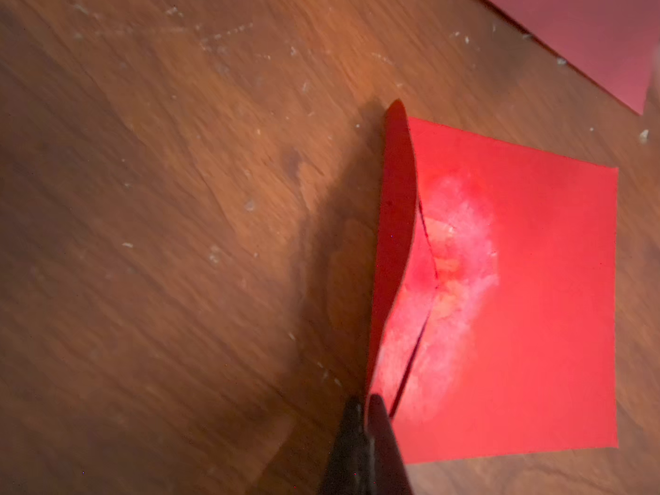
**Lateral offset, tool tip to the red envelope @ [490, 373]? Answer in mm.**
46 mm right

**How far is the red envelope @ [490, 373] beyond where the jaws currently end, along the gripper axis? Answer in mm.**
~20 mm

